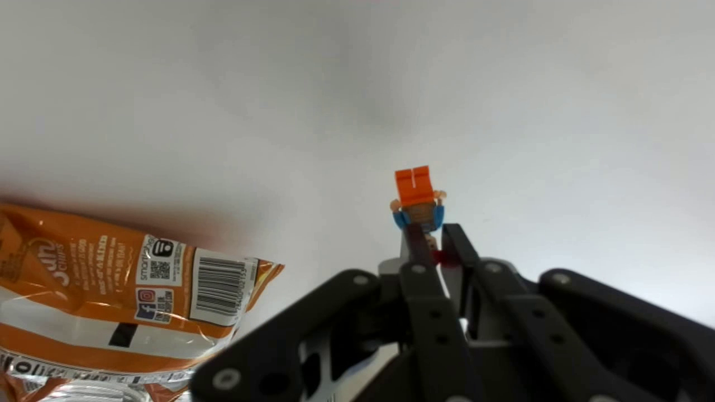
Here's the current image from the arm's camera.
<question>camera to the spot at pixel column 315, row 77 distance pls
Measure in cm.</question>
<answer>16.8</answer>
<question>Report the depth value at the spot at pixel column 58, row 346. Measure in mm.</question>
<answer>193</answer>
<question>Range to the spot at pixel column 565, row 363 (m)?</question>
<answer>0.079</answer>
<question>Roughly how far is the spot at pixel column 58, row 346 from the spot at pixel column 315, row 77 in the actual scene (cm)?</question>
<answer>17.3</answer>
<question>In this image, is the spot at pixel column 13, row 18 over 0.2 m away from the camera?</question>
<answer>no</answer>
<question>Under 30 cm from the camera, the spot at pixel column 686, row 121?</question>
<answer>yes</answer>
